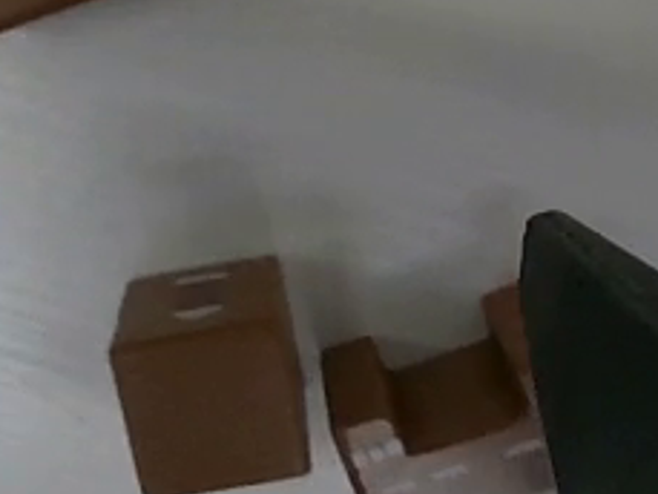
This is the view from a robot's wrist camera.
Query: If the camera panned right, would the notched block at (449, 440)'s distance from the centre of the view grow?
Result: no
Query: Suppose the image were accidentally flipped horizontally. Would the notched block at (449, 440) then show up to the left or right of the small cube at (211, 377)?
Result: left
